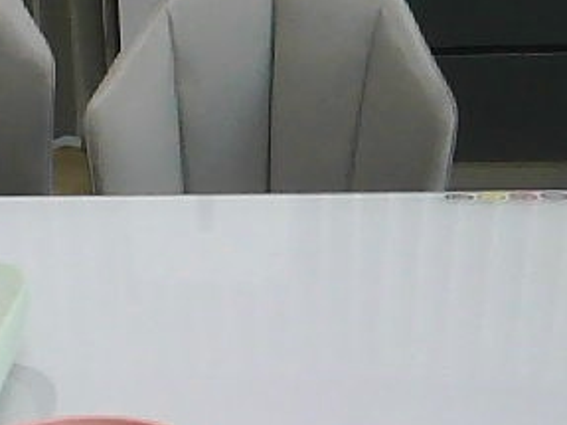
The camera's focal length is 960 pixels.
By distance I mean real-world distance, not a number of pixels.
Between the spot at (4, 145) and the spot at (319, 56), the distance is 0.65 meters.
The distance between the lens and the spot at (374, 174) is 1.30 meters.
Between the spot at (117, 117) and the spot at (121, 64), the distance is 0.08 meters.
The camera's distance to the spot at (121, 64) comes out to 1.29 meters.
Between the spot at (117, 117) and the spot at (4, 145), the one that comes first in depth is the spot at (117, 117).
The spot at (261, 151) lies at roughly 1.36 meters from the camera.
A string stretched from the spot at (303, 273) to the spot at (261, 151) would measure 0.66 meters.
